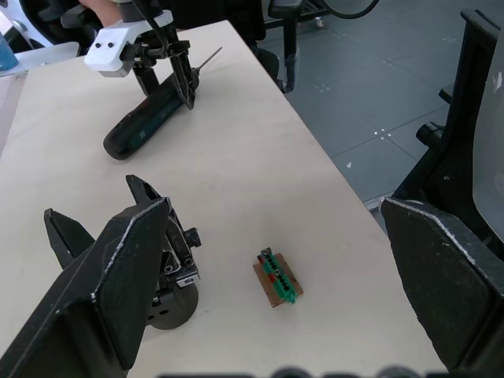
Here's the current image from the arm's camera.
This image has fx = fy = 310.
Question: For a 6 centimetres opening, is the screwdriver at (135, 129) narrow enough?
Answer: yes

